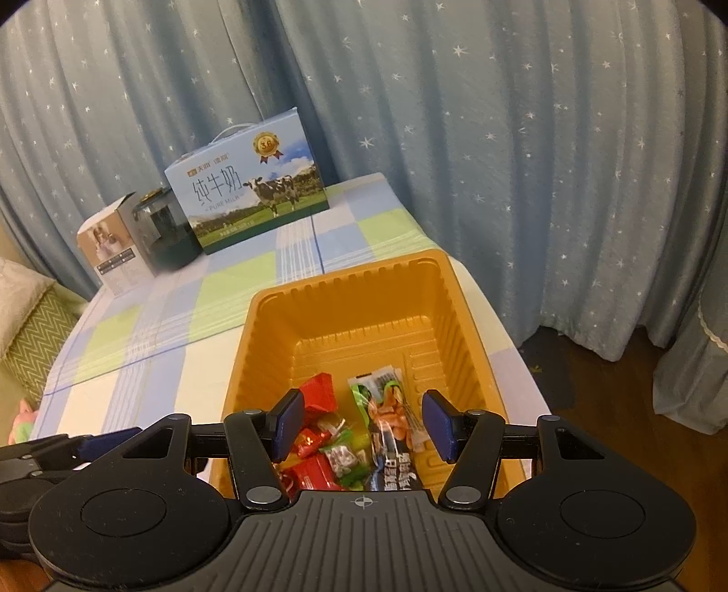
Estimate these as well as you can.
**Pick the farther one: the surface at <601, 388> or the green packet at <380, 396>. Answer in a sentence.**
Ranking the surface at <601, 388> and the green packet at <380, 396> by depth, the farther comes out as the surface at <601, 388>.

**Estimate the camera's range to the surface at <443, 314>. Answer in a sentence.**
The estimated depth of the surface at <443, 314> from the camera is 12.9 inches.

